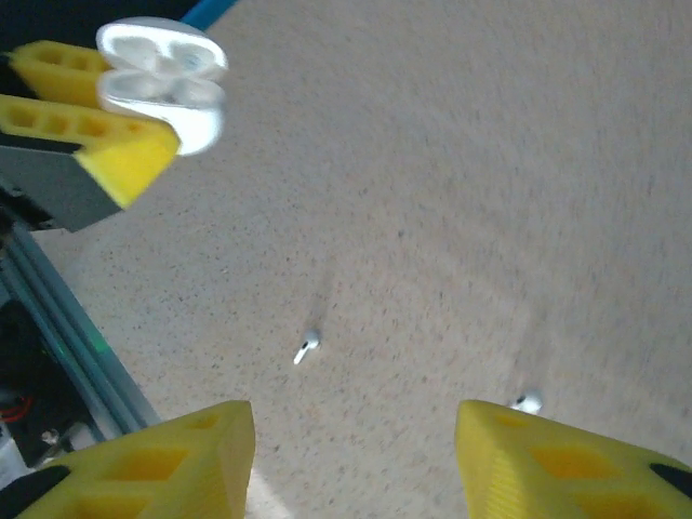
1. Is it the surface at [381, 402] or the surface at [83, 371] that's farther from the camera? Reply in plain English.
Between the surface at [381, 402] and the surface at [83, 371], the greater distance from the camera belongs to the surface at [83, 371].
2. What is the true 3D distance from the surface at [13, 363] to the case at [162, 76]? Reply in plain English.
The case at [162, 76] lies at a distance from the surface at [13, 363] of about 416 mm.
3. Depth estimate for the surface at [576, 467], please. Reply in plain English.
As far as I can tell, the surface at [576, 467] is 70 mm from the camera.
